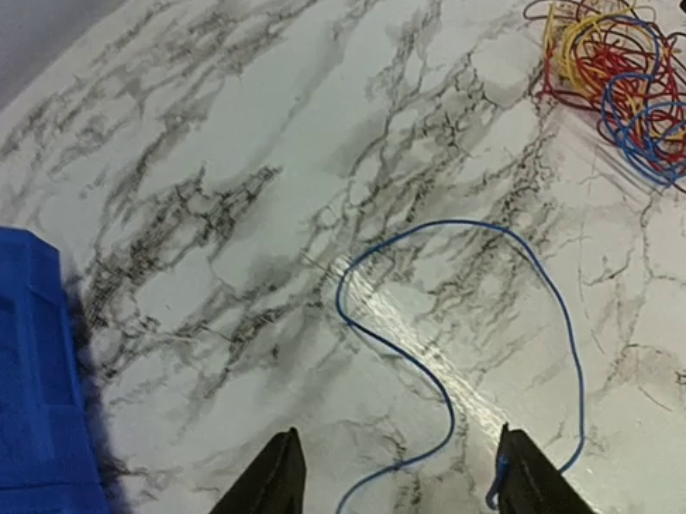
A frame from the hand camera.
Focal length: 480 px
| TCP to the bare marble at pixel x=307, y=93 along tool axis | 257 mm. |
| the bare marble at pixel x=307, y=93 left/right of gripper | Left. |
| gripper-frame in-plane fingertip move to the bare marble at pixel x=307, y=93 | Left 62 mm, up 27 mm. |
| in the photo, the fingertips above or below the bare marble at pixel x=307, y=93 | Below. |
